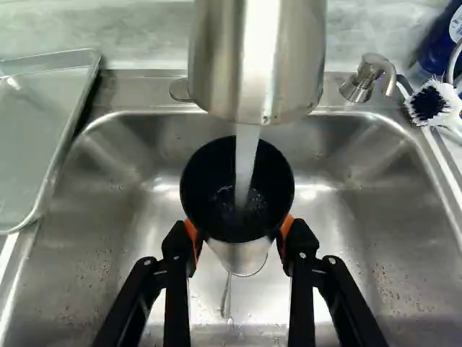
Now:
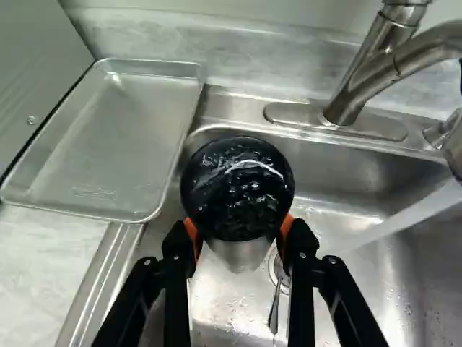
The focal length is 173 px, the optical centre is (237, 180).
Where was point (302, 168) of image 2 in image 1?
hidden
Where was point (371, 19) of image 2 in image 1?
out of view
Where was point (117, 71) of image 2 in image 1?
[11, 74]
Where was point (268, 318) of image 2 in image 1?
[222, 304]
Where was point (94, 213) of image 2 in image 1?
out of view
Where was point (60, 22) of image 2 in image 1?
out of view
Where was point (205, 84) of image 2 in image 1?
[106, 70]
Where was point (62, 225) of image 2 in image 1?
out of view
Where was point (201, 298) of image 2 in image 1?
hidden
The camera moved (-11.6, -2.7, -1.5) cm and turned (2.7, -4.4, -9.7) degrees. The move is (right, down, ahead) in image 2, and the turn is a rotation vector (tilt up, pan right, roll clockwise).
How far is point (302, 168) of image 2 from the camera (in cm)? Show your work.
In image 1: hidden, so can't triangulate
Estimated depth ≈ 37.5 cm
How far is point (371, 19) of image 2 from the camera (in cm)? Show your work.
In image 1: out of view, so can't triangulate
Estimated depth ≈ 26.3 cm
